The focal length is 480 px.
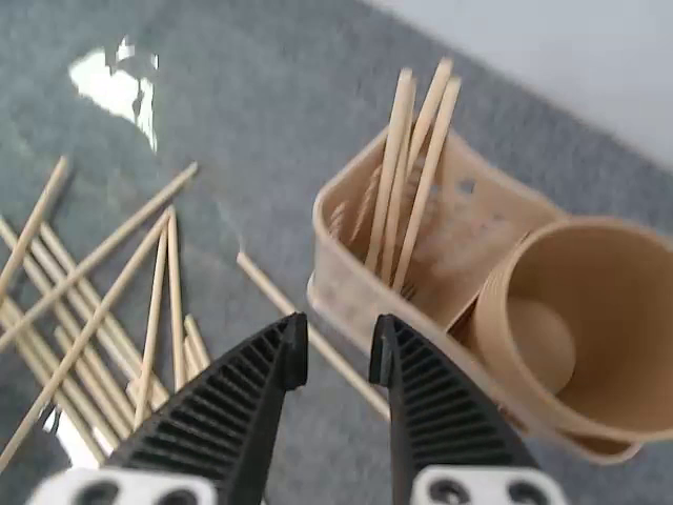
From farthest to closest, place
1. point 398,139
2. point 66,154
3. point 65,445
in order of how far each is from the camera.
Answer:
point 66,154 > point 65,445 > point 398,139

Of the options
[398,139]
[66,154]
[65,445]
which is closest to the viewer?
[398,139]

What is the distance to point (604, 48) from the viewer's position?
13.15 inches

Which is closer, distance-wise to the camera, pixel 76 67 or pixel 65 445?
pixel 65 445

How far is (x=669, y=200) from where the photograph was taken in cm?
37.2

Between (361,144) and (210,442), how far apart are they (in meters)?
0.31

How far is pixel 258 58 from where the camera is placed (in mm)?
387

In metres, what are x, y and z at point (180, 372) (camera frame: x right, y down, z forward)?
(-0.098, 0.082, 0.313)

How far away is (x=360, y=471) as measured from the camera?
0.31m

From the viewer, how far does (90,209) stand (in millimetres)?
341

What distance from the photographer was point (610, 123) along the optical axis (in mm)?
379

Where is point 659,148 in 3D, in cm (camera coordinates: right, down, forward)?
(25.8, -7.7, 37.5)

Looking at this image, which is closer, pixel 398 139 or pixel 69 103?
pixel 398 139

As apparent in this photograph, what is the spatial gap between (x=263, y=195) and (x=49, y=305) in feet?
0.53

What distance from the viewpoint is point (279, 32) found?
15.59 inches

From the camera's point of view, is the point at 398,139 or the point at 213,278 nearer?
the point at 398,139

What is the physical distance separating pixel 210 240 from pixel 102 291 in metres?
0.08

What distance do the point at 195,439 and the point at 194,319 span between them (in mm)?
248

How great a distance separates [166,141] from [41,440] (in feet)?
0.71

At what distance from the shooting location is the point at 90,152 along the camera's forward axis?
1.159 ft

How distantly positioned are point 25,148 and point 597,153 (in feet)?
1.43

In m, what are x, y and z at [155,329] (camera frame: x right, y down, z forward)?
(-0.117, 0.055, 0.319)

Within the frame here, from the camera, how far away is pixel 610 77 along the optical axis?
1.144 feet
